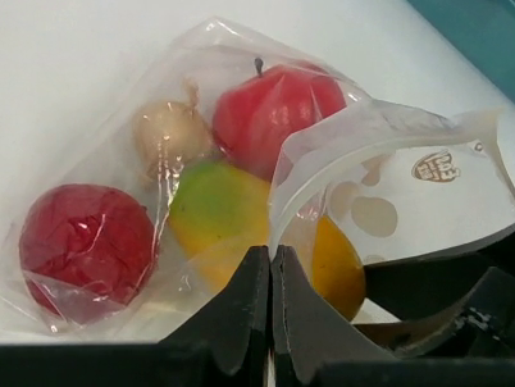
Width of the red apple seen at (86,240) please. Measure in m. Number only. 0.064
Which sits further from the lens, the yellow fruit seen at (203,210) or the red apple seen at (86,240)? yellow fruit
